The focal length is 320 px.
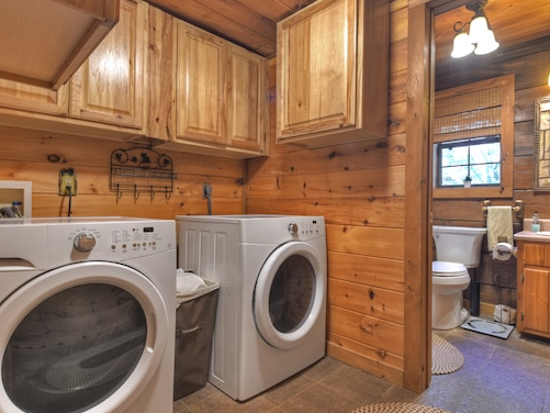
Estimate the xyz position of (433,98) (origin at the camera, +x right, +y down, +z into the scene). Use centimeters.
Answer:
(85, -58, 170)

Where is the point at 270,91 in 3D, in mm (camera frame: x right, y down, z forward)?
(-32, -870, 2410)

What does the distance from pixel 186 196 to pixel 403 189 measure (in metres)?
1.43

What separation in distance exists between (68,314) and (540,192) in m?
3.12

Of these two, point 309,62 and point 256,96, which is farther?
point 256,96

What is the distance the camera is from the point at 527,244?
229 centimetres

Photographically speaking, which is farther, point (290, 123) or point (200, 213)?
point (200, 213)

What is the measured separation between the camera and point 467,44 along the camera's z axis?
2096 mm

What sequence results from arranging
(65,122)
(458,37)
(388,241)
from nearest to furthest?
(65,122) → (388,241) → (458,37)

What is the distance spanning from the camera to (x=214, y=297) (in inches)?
66.8

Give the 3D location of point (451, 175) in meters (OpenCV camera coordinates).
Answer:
(1.68, -0.30, 3.04)

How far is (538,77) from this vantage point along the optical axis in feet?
8.21

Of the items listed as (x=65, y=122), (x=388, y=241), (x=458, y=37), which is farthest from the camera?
(x=458, y=37)

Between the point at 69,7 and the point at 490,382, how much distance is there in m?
2.38

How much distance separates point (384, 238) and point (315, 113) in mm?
799

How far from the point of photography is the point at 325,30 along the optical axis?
5.64ft

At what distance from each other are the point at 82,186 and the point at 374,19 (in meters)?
1.84

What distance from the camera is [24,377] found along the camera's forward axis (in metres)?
1.00

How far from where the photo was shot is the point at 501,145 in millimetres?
2670

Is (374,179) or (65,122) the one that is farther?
(374,179)

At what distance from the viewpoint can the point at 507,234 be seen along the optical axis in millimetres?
2520

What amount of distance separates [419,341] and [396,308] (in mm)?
185

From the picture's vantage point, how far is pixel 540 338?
231 cm
